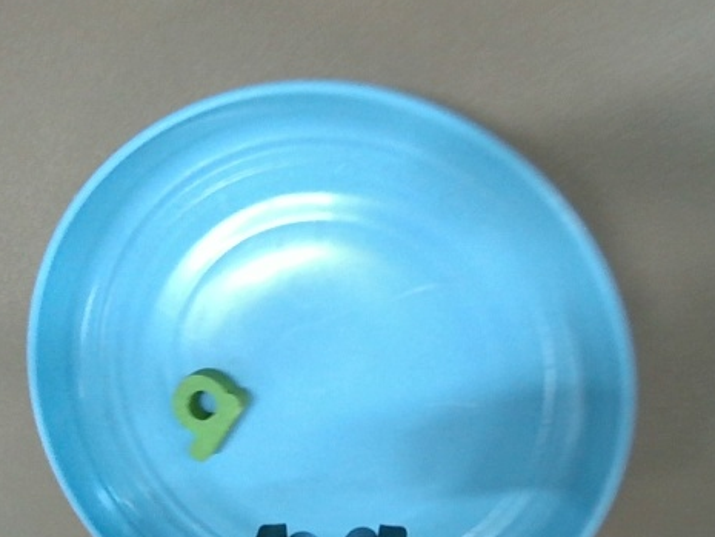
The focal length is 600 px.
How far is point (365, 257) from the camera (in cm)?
20.0
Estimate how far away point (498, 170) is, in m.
0.17
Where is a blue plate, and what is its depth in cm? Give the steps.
Pixel: (334, 243)
Edge pixels: (30, 330), (632, 363)
Apparent span = sqrt((632 - 30)^2 + (363 - 330)^2) = 603 px
Actual span ≈ 19.3 cm
Depth = focal length * actual span / apparent span = 600 * 19.3 / 603 = 19.2 cm
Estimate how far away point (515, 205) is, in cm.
17.7
